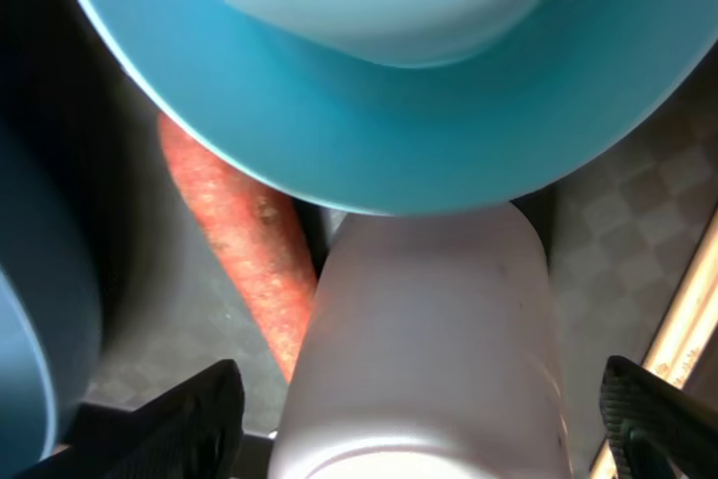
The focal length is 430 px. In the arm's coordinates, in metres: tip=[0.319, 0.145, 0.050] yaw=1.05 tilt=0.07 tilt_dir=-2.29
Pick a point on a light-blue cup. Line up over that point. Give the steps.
Light-blue cup: pixel (372, 139)
Going straight down, the gripper lands at: (425, 267)
Gap right in the image ≈ -0.012 m
Gap up in the image ≈ 0.051 m
Image right, in the arm's axes = (cos(yaw), sin(yaw)) = (cos(1.05), sin(1.05)) = (0.498, 0.867)
Image up, in the arm's axes = (-sin(yaw), cos(yaw)) = (-0.867, 0.498)
Move = gap right × image right + gap up × image up = -0.012 × (0.498, 0.867) + 0.051 × (-0.867, 0.498) = (-0.050, 0.015) m
New position = tip + move = (0.319, 0.145) + (-0.050, 0.015) = (0.269, 0.160) m
Length of the move = √((-0.050)² + 0.015²) = 0.052 m
Lined up before moving (within 0.02 m)? 0.052 ≥ 0.02, so no
